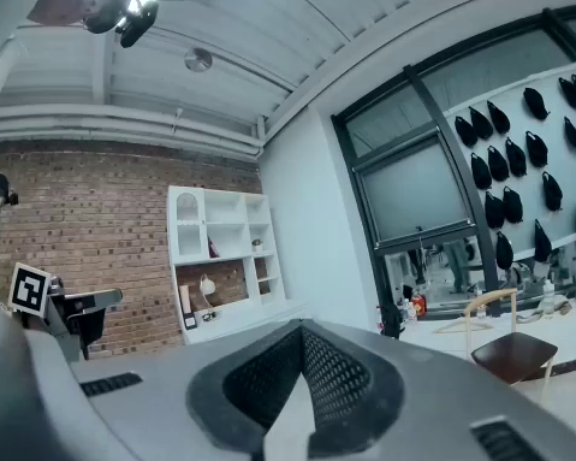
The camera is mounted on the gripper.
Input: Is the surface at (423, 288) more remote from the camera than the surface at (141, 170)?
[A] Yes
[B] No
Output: [B]
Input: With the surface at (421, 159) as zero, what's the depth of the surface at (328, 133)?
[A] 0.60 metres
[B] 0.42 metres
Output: [B]
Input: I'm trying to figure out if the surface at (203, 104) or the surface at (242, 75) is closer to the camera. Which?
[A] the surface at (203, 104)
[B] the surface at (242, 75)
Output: [B]
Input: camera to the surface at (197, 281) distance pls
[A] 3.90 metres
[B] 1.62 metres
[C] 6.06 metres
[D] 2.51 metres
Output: [B]
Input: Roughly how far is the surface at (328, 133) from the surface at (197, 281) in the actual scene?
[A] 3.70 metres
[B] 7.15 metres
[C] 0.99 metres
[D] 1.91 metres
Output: [D]
